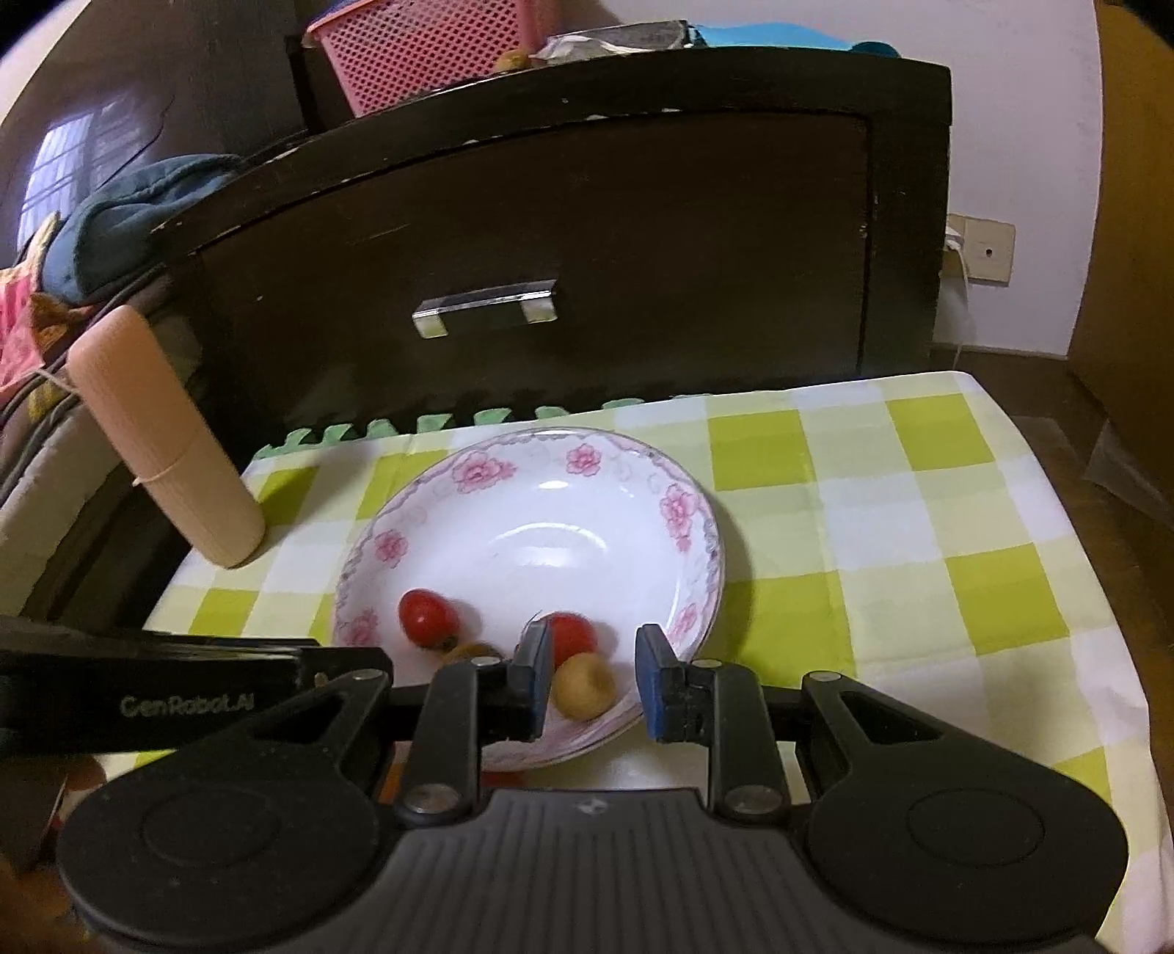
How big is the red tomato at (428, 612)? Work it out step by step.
Actual span ≈ 2.5 cm
Opposite edges: (424, 647), (432, 591)
Span in pixels = √((432 - 424)² + (647 - 591)²) = 57 px
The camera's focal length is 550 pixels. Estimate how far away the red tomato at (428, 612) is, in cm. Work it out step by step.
Distance = focal length · actual span / span in pixels = 550 · 2.5 / 57 = 24.1 cm
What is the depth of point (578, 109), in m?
0.220
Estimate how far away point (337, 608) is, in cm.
23.6
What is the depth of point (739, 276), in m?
0.276
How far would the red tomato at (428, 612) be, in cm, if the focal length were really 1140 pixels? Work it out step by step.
Distance = focal length · actual span / span in pixels = 1140 · 2.5 / 57 = 50.0 cm
